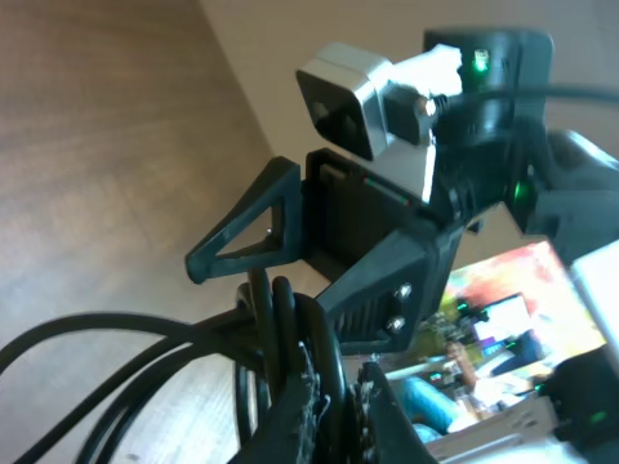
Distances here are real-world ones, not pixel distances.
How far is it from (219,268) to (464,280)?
2.538 meters

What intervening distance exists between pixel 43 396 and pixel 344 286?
0.898 ft

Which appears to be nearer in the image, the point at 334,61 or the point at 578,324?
the point at 334,61

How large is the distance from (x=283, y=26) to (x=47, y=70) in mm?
476

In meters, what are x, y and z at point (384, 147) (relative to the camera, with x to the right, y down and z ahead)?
(0.034, -0.038, 0.185)

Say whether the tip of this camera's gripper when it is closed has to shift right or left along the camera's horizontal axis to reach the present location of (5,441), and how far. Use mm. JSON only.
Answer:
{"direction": "left", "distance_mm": 206}

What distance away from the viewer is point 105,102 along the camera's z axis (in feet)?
1.586

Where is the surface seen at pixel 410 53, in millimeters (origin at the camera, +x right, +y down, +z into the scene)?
(188, -330, 760)

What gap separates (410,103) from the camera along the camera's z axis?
0.536 ft

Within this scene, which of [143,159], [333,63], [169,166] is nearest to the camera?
[333,63]

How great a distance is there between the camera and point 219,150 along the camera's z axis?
685 mm

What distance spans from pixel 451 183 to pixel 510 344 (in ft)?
8.008

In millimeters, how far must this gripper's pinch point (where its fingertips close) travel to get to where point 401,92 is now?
119

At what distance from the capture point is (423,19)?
0.734 meters

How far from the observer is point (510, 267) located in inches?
96.01

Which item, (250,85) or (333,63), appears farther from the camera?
(250,85)

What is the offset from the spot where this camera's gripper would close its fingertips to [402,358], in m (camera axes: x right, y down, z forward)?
(0.522, 0.680, 2.220)

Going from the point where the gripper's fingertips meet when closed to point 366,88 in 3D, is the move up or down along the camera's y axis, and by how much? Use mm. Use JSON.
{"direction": "up", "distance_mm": 91}

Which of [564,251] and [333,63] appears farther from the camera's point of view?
[564,251]

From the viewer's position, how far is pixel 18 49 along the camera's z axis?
404 mm

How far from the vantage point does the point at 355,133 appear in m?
0.182

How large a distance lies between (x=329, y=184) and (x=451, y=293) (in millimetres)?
2532

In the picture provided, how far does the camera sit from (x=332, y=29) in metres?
0.771

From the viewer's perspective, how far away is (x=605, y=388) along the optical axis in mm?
359

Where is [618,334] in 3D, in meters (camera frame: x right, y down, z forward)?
(0.234, 0.078, 0.298)

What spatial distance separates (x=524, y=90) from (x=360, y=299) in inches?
6.27

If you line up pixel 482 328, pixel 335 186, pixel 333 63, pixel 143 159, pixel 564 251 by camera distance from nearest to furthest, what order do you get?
pixel 333 63
pixel 335 186
pixel 564 251
pixel 143 159
pixel 482 328
